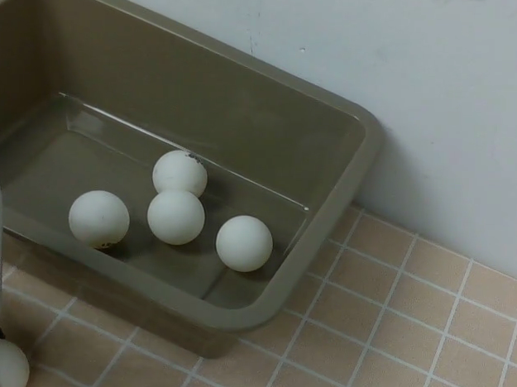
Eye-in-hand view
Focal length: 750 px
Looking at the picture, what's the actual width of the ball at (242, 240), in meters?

0.040 m

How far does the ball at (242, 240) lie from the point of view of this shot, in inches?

20.7 in

